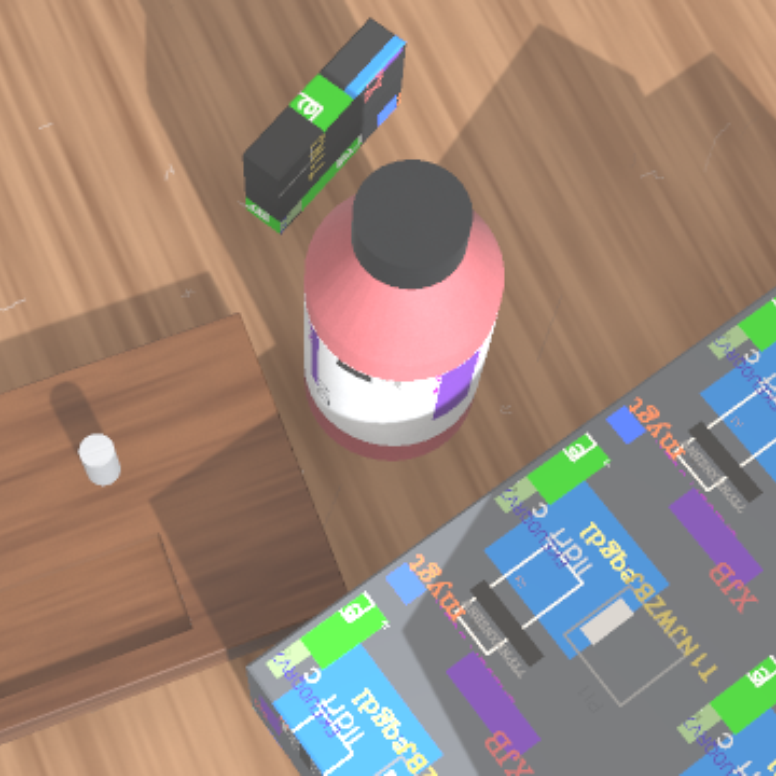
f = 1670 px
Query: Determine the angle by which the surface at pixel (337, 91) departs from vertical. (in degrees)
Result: 89
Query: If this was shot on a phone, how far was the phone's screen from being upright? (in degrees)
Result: 69
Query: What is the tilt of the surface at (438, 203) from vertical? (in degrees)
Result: 90
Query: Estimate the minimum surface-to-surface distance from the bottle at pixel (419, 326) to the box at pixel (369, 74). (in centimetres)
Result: 3.4
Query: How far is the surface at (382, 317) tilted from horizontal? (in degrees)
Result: 59
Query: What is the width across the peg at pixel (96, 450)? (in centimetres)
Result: 1.0
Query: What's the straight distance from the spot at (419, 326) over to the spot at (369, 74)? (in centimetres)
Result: 11.9
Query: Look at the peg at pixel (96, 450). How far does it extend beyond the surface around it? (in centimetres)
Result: 1.8
